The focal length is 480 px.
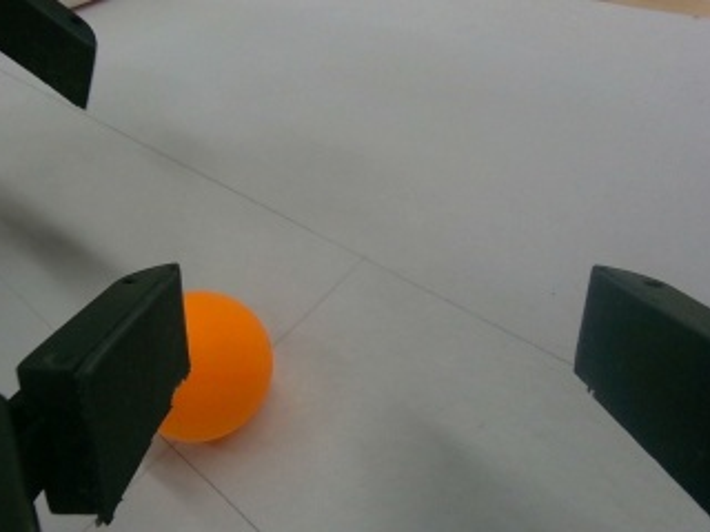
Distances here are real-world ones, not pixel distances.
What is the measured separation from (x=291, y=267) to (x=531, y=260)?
0.292 feet

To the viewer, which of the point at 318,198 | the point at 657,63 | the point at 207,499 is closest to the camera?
the point at 207,499

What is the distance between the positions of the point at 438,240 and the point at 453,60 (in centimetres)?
15.7

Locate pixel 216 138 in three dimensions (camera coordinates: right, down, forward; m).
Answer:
(-0.072, -0.066, 0.247)

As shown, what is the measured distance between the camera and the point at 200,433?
0.390 feet

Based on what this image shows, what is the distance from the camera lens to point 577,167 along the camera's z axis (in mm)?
217

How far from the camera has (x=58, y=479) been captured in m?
0.060

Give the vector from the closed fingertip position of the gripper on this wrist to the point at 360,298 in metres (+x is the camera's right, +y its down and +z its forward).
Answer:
(-0.003, 0.005, 0.058)

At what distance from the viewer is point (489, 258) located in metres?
0.182

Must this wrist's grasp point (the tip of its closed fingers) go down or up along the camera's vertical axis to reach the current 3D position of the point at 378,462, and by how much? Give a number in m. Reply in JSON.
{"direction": "down", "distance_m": 0.047}

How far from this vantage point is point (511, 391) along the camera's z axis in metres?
0.145

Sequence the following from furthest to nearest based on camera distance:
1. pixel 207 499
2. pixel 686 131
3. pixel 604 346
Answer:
pixel 686 131 > pixel 207 499 > pixel 604 346

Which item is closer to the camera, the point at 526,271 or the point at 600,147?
the point at 526,271

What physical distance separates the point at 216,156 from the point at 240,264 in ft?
0.256

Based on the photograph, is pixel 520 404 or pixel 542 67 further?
pixel 542 67

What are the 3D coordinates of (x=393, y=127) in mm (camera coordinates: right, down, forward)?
(20, -70, 246)

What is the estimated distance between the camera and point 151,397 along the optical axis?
0.076 meters

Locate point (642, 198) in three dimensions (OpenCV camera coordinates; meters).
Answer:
(0.118, -0.028, 0.202)

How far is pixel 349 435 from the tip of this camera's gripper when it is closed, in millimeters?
49

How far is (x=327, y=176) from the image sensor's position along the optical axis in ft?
0.723

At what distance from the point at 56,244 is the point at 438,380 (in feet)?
0.539

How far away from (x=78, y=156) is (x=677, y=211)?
27.7 cm

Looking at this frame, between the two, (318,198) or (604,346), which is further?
(318,198)

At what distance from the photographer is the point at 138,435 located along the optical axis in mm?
71

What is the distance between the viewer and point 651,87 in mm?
262

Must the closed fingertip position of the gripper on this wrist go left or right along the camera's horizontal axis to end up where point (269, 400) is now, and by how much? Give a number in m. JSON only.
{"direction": "left", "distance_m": 0.030}

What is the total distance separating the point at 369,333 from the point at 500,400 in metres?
0.045
